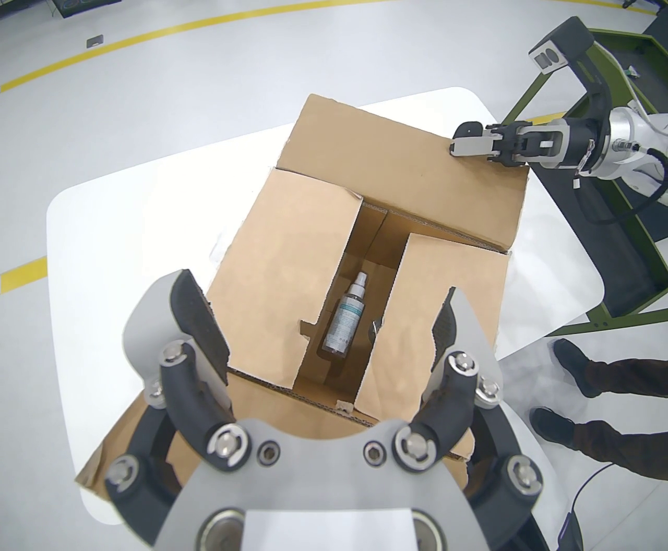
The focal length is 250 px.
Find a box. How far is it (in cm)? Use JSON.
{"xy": [360, 190], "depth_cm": 30.0}
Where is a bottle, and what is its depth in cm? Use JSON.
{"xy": [340, 335], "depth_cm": 37.0}
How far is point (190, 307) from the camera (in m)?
0.100
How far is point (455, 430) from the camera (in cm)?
6.4
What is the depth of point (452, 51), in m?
1.667
